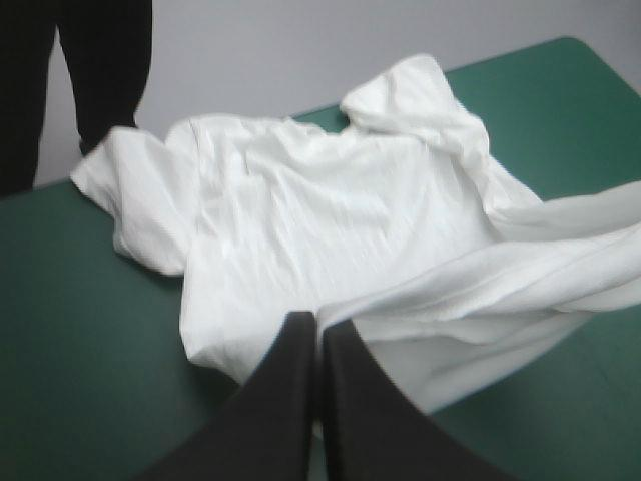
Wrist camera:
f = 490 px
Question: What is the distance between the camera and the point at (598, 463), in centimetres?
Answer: 41.4 cm

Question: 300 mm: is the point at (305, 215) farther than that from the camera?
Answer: yes

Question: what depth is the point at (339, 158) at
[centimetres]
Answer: 48.6 cm

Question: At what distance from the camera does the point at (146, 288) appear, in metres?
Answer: 0.418 m

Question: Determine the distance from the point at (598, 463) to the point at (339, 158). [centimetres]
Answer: 34.4 cm

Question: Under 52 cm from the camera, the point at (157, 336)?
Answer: yes

